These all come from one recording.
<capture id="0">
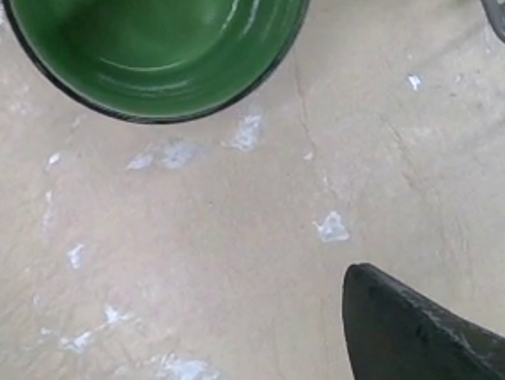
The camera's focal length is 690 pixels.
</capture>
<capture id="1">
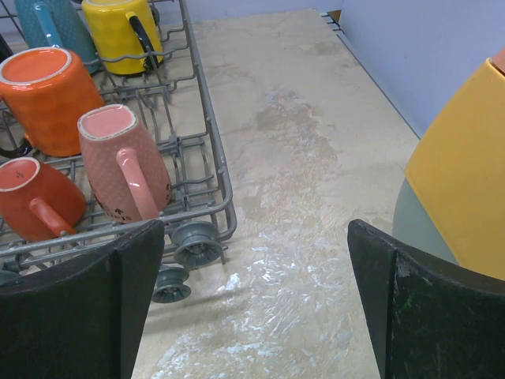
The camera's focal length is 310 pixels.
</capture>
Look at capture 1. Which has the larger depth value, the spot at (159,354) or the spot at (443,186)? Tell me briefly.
Probably the spot at (159,354).
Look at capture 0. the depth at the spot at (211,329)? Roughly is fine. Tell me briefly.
37 cm from the camera.
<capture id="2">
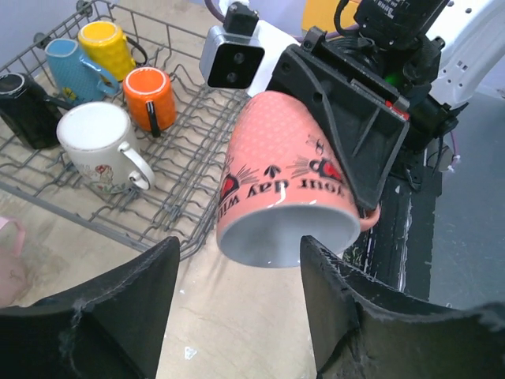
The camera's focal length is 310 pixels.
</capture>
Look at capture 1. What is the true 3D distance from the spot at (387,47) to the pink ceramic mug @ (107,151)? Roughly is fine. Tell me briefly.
Approximately 44 cm.
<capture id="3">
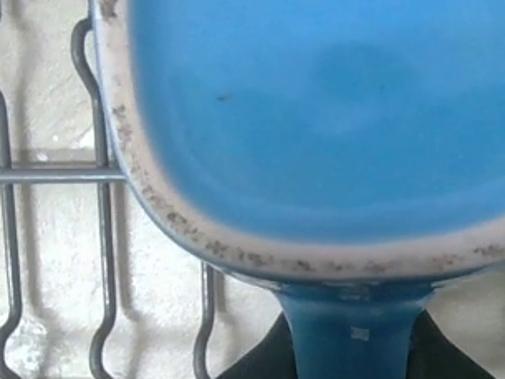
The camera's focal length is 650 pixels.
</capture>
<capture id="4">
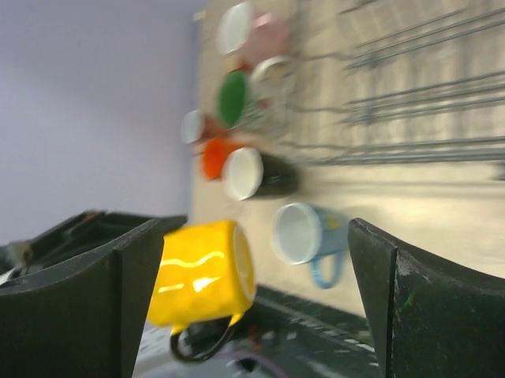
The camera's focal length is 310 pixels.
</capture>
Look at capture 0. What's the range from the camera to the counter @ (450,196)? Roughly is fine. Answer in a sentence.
It's 38 cm away.
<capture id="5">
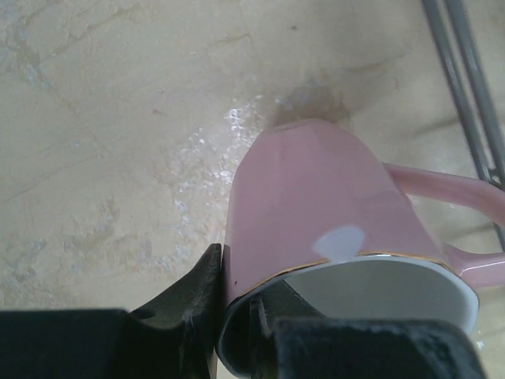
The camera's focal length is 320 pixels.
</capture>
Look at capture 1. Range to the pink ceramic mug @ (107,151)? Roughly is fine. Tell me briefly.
Close to 23 cm.
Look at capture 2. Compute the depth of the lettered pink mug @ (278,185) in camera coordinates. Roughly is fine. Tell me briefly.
About 13 cm from the camera.
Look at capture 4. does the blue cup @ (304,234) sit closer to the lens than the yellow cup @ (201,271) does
nope
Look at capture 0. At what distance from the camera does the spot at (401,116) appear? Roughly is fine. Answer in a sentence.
That's 36 cm.
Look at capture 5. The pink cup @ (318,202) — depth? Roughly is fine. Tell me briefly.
10 cm or so.
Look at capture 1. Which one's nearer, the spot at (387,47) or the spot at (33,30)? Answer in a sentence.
Pretty sure it's the spot at (33,30).
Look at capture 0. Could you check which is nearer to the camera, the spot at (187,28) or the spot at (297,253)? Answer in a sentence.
The spot at (187,28) is nearer the lens.
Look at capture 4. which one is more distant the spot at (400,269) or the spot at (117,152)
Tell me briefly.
The spot at (117,152).
